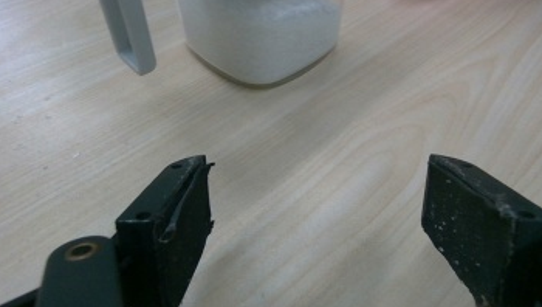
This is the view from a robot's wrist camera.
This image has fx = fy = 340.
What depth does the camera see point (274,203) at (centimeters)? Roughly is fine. I'd estimate 13 cm.
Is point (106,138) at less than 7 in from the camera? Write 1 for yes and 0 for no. 1
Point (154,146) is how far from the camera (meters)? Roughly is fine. I'd say 0.14 m.
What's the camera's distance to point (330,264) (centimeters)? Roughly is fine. Looks like 11 cm.
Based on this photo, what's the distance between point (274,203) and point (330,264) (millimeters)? Around 30 mm, point to point.
